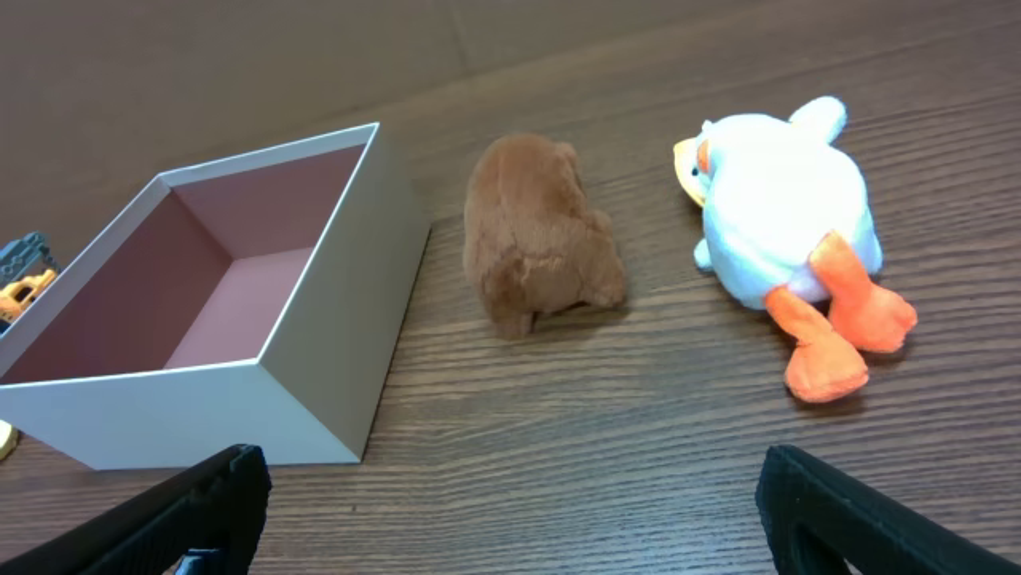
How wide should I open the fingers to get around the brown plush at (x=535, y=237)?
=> About 7.4 centimeters
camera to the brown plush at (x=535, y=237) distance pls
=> About 25.7 centimeters
